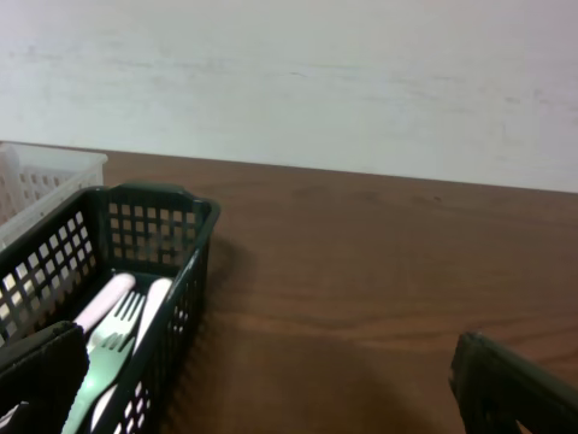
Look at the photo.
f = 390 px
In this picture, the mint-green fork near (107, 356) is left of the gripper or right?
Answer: Left
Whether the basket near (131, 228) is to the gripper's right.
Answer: No
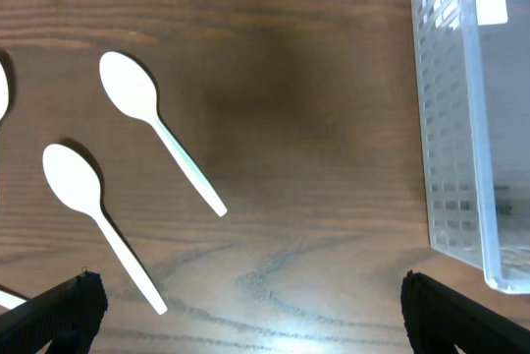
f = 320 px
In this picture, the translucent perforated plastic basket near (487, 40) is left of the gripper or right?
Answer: Right
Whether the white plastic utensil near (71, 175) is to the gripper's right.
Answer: No
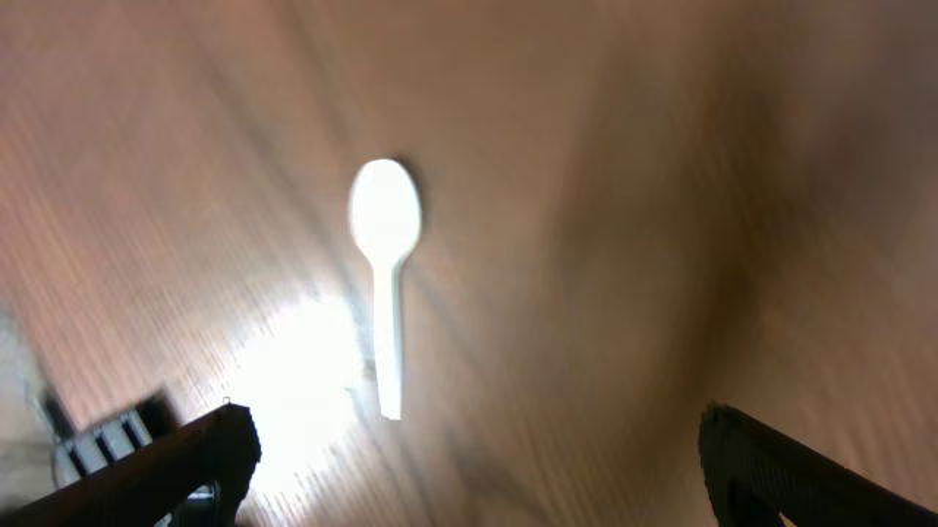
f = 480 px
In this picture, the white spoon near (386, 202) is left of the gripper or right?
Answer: Left
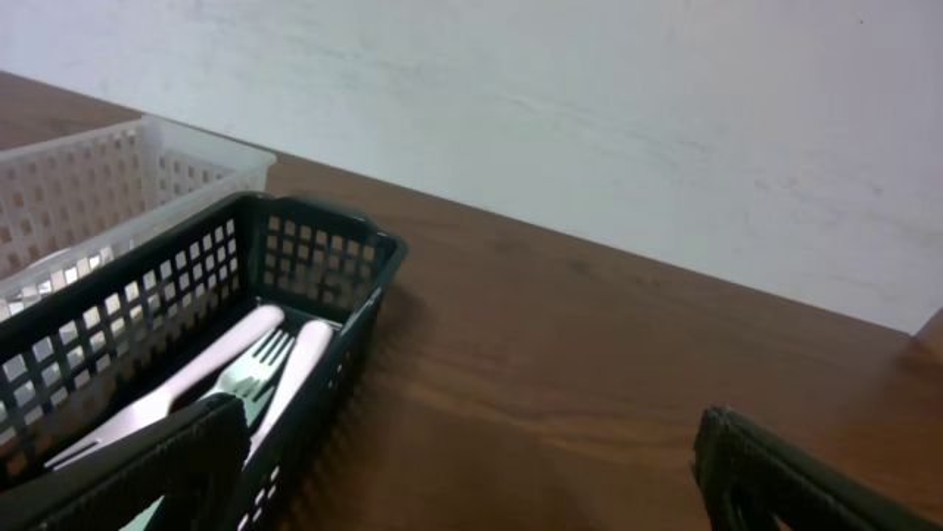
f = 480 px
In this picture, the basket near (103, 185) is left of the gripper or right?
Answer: Left
